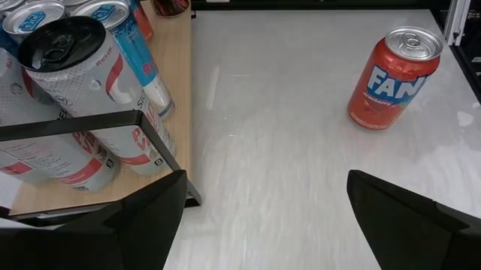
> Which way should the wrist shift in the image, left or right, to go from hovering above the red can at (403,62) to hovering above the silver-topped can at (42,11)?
left
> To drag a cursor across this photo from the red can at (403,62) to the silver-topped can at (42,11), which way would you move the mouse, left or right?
left
